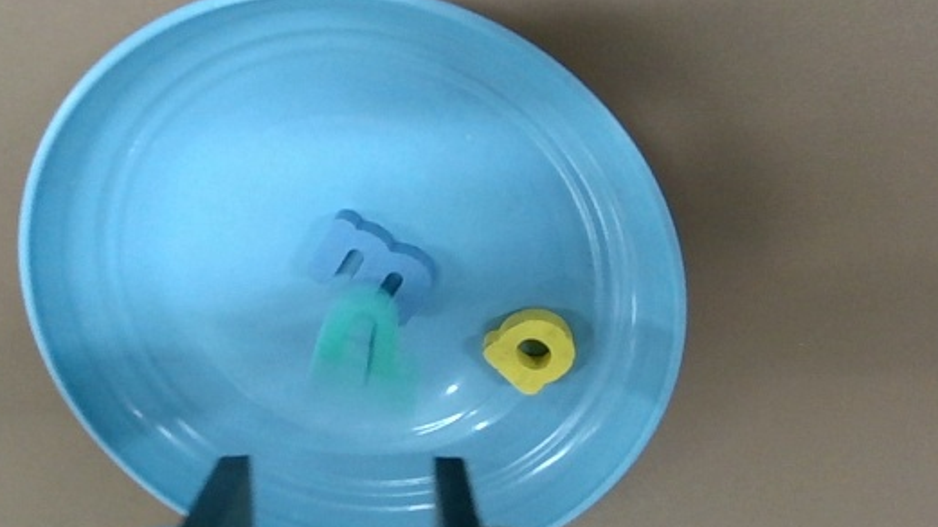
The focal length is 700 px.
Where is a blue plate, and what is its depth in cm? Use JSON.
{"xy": [276, 107], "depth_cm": 20.1}
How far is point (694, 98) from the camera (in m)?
0.190
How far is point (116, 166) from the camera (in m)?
0.209
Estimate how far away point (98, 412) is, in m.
0.233
